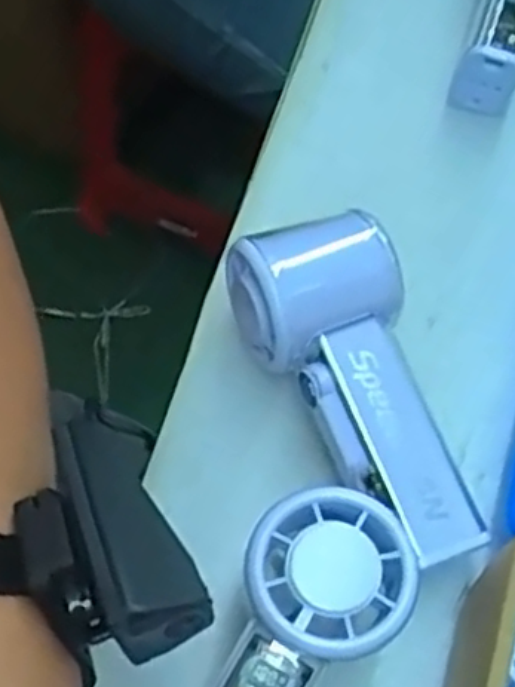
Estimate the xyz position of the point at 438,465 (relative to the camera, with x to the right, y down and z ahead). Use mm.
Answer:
(69, 47, 359)

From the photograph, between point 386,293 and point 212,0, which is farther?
point 212,0

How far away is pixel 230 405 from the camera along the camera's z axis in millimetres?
401

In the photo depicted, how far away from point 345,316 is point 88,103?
0.994 meters

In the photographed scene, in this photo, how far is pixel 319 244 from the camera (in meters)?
0.369

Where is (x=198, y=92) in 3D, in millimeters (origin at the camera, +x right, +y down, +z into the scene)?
(-73, -303, 1144)

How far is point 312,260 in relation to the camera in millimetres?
367

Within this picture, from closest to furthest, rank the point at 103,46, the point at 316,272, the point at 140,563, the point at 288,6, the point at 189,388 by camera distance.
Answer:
the point at 140,563 → the point at 316,272 → the point at 189,388 → the point at 288,6 → the point at 103,46

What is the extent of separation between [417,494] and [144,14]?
65.7cm

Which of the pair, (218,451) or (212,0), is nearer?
(218,451)

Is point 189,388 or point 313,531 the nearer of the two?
point 313,531

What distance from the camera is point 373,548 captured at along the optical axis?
1.028 feet

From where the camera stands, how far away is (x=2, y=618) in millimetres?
242

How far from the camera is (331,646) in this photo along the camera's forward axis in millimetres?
301

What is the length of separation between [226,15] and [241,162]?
33.3 centimetres

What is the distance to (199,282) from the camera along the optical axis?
4.147 feet

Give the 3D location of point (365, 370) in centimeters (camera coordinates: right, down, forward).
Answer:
(4.3, 1.1, 37.1)

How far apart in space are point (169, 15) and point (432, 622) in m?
0.647

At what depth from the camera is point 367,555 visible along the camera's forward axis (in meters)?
0.313

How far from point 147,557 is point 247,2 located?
68.8 cm

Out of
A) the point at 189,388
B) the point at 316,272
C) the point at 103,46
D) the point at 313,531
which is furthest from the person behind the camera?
the point at 103,46

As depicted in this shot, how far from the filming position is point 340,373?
36.9cm

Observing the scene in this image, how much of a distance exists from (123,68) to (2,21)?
0.228 m
